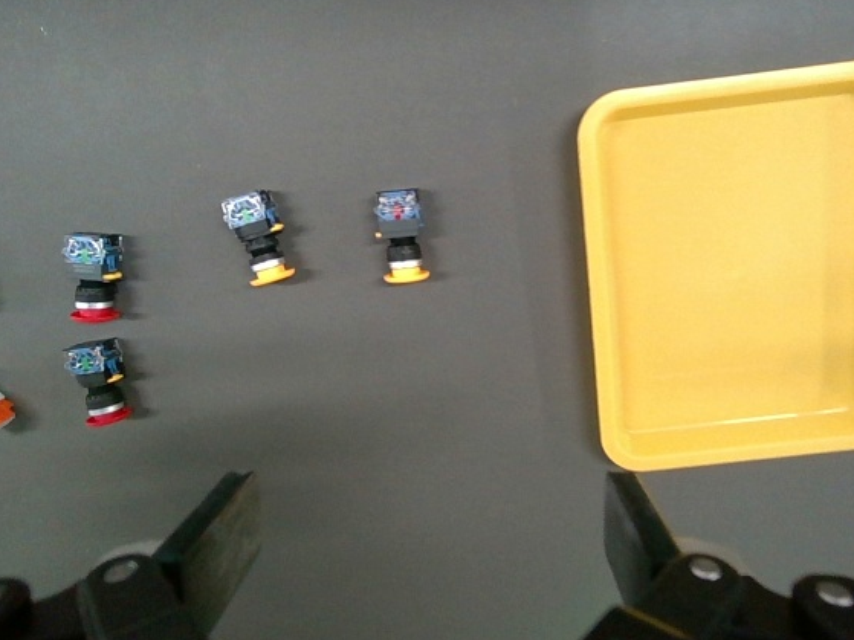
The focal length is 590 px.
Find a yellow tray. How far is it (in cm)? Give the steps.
Pixel: (749, 199)
Endpoints: (744, 77), (773, 456)
Apparent span = sqrt((773 - 744)^2 + (456 - 77)^2) = 380 px
True span ≈ 33.5 cm
Depth = focal length * true span / apparent span = 590 * 33.5 / 380 = 52.0 cm
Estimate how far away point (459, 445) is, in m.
0.57
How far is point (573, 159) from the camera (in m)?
0.51
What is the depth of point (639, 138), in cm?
49.6
